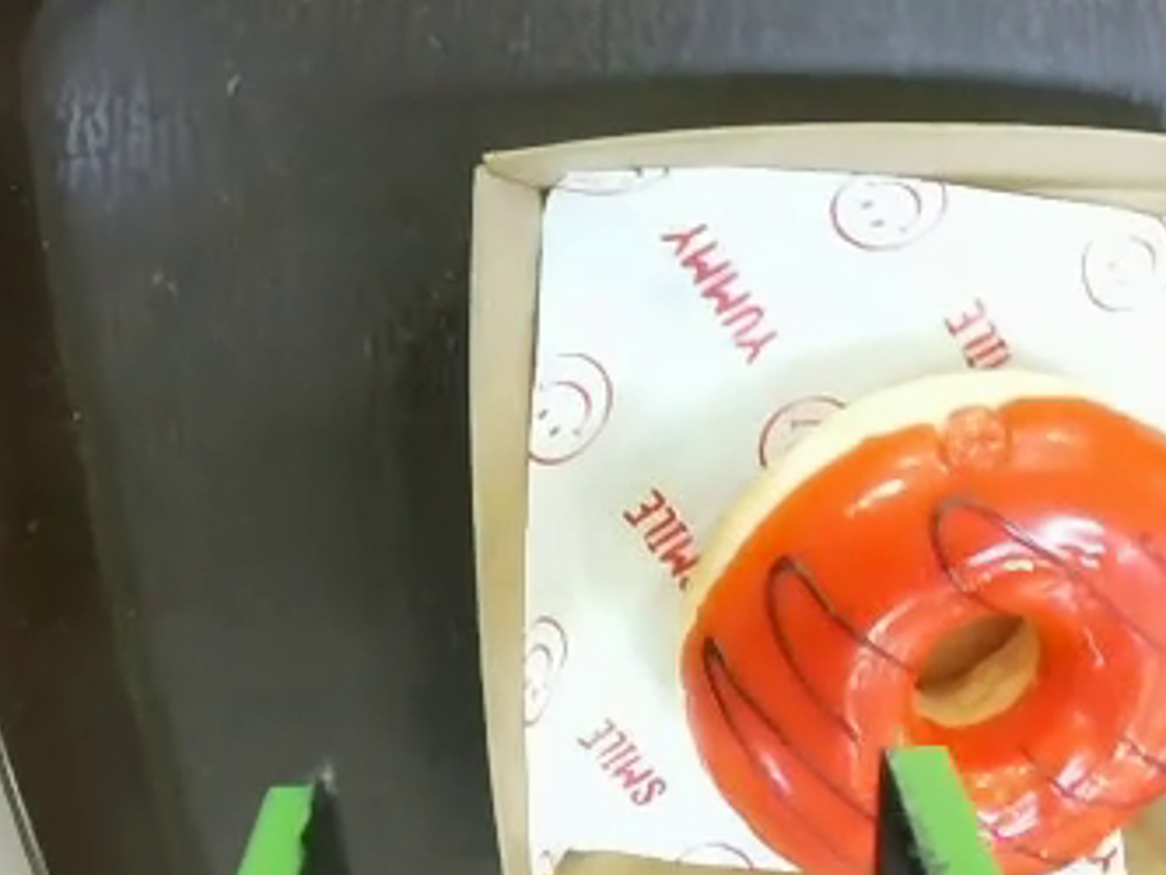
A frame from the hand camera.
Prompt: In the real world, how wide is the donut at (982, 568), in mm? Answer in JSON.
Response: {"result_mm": 85}

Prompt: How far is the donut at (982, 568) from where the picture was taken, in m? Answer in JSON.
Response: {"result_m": 0.174}

